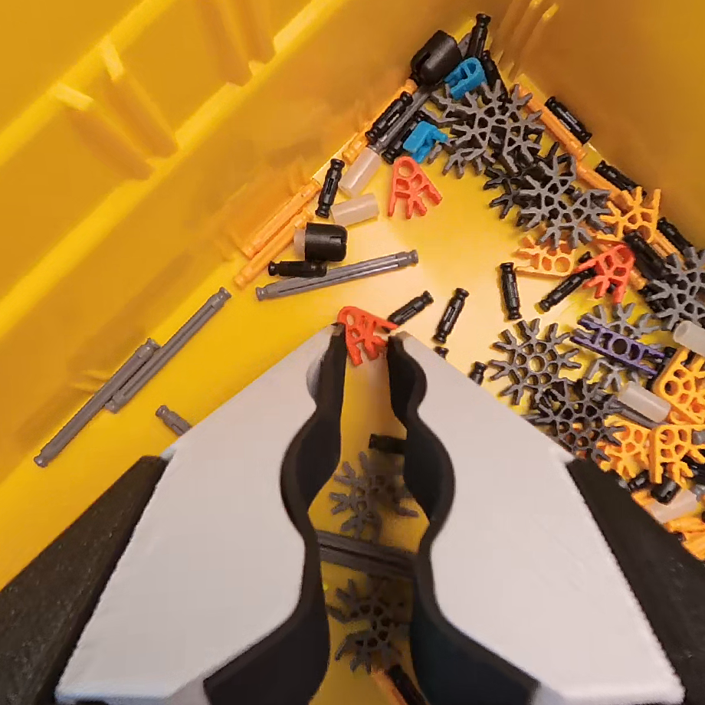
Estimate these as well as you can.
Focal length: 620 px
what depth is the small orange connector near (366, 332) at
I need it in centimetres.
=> 15.3 cm
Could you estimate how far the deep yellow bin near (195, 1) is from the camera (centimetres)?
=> 9.0 cm
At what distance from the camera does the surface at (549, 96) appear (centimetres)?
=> 16.0 cm
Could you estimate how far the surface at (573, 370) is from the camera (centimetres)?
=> 15.6 cm
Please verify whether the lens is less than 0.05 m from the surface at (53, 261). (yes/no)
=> no
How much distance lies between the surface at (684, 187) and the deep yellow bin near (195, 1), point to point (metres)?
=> 0.115 m
